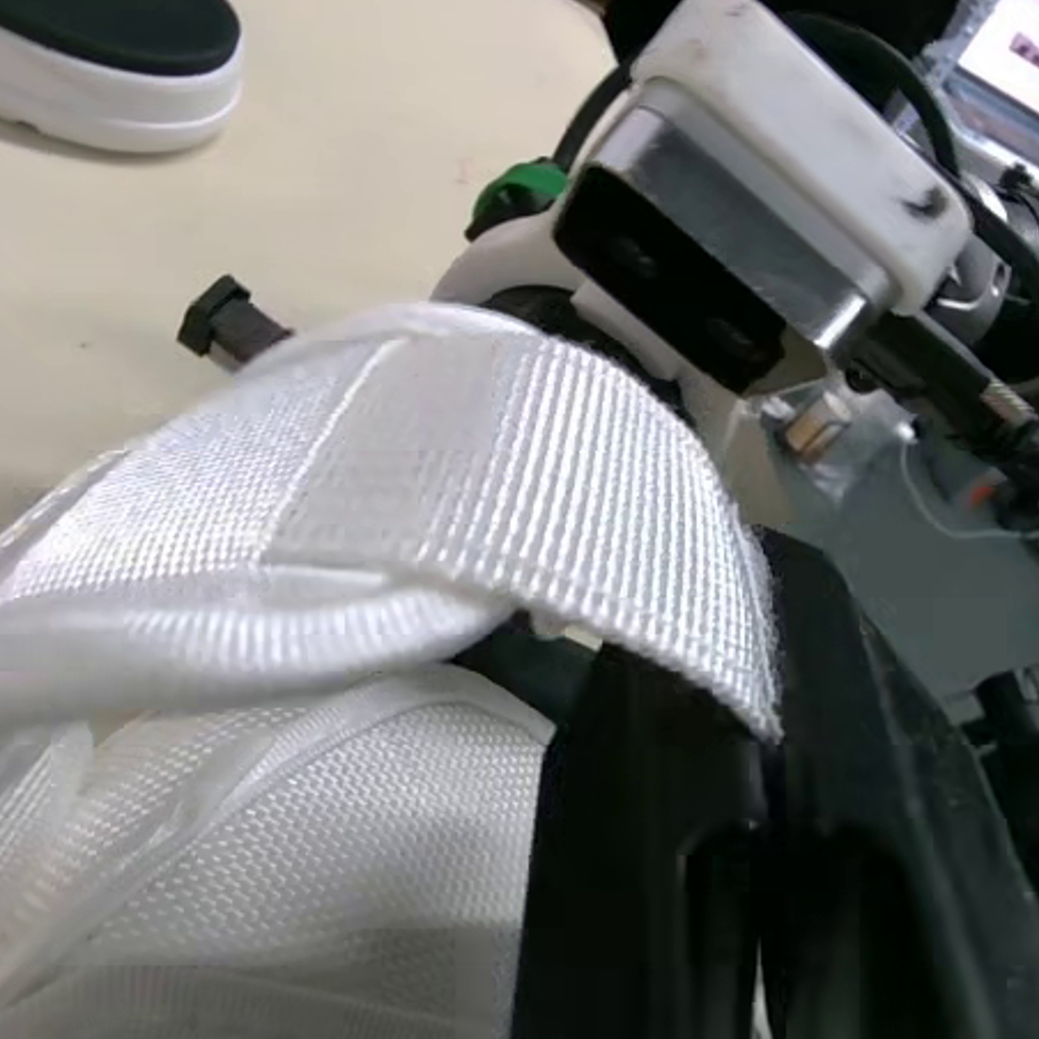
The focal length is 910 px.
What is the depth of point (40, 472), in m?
0.178
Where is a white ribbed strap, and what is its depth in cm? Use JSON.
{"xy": [426, 470], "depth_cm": 6.4}
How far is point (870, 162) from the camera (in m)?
0.103
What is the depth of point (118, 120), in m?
0.242
